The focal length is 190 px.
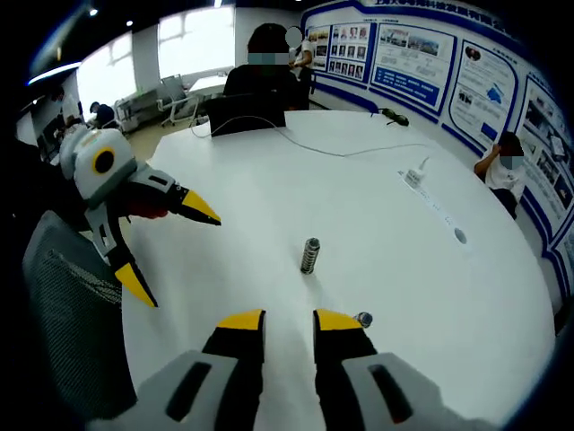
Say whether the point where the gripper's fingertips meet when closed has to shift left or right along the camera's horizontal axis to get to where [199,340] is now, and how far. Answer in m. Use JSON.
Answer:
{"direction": "left", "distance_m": 0.101}

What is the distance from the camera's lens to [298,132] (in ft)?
1.638

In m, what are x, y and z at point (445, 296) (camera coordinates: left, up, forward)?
(-0.230, -0.111, 0.193)

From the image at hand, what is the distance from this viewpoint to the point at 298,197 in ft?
1.016

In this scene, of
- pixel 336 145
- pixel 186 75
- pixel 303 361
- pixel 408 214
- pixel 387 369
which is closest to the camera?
pixel 387 369

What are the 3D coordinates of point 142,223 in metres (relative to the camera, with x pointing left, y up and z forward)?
(0.258, -0.002, 0.256)

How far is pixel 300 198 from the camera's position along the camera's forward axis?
1.013ft

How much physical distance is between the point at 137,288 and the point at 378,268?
0.901 feet

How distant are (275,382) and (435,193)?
489 millimetres

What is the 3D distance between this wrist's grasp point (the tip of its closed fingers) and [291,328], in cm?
7.2

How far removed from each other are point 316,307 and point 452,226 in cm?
33.8

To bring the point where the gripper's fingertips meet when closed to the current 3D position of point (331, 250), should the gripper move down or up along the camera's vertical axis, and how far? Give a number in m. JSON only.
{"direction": "up", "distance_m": 0.023}

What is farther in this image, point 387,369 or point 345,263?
point 345,263

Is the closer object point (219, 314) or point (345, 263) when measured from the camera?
point (219, 314)

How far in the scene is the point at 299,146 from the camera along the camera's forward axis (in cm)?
43.5

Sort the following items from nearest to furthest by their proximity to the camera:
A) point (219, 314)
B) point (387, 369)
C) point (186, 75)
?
point (387, 369) → point (219, 314) → point (186, 75)

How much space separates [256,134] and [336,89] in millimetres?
3158

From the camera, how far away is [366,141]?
500mm

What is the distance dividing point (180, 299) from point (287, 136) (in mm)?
449

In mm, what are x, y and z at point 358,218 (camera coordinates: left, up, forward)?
(-108, 5, 287)

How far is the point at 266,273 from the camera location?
219 millimetres

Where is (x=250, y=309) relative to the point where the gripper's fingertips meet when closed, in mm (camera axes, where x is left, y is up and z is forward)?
(47, -34, 62)

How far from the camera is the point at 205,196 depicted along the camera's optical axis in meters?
0.304

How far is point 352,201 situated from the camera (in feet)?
1.027

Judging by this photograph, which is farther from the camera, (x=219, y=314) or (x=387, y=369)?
(x=219, y=314)

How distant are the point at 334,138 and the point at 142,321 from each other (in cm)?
57.9

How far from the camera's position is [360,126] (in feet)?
1.959
